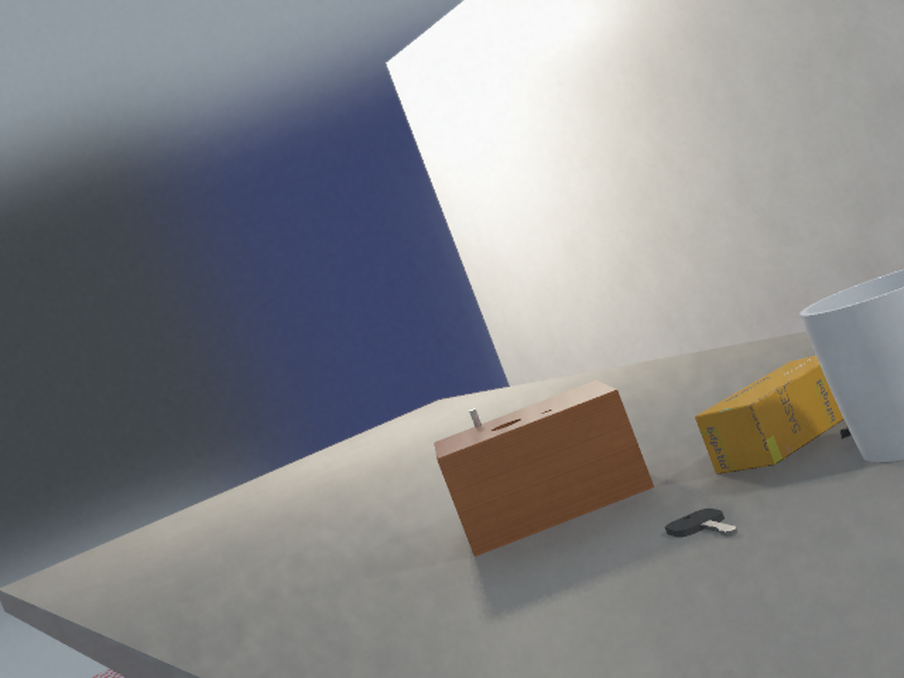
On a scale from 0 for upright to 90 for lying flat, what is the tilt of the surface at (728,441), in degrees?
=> 0
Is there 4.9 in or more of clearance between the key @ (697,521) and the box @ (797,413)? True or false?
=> false
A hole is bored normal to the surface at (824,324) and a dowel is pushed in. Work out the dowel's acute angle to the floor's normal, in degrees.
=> 89
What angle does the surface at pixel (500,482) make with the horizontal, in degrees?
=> 90
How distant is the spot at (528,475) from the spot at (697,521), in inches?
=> 5.8
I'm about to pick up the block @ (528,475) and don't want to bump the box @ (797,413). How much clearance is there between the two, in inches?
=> 1.7
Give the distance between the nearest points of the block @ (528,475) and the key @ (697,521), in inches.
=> 4.3
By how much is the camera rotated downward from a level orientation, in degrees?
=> 3
